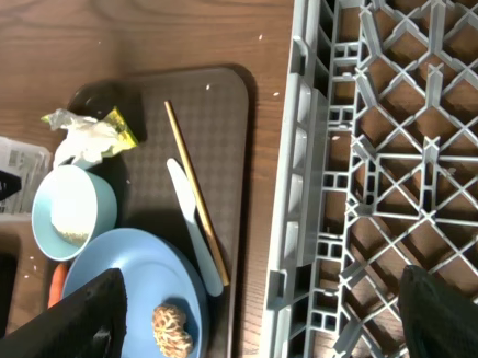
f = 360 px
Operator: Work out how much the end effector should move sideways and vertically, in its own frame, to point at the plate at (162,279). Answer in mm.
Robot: Left 125 millimetres and down 230 millimetres
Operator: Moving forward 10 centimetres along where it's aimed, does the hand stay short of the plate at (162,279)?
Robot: Yes
